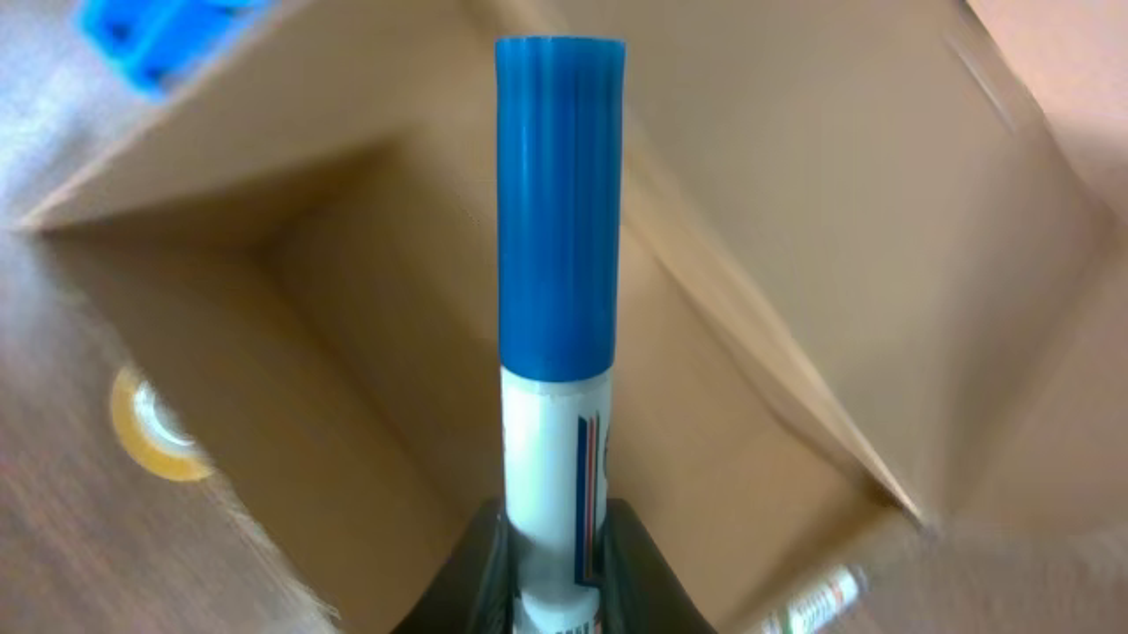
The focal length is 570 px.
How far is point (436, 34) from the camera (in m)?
0.196
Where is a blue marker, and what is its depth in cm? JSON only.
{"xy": [557, 71], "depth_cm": 6.3}
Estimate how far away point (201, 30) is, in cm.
22.3
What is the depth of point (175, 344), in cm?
15.7
